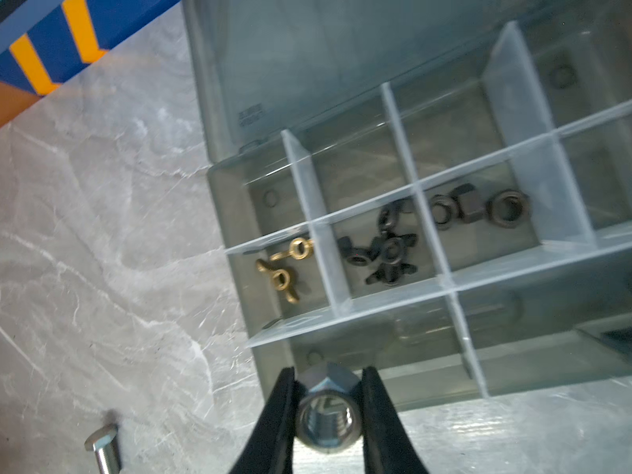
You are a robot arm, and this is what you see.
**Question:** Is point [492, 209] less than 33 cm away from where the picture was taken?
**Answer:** yes

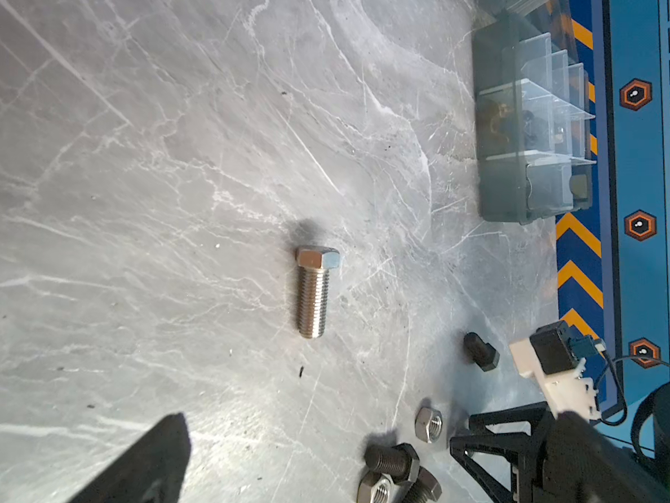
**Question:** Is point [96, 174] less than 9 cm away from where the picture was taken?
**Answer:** no

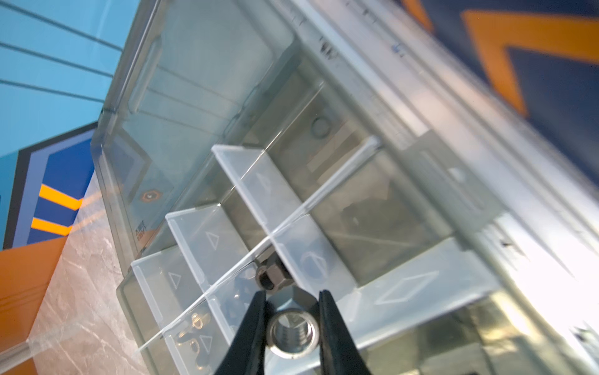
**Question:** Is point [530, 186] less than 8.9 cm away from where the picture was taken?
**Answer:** no

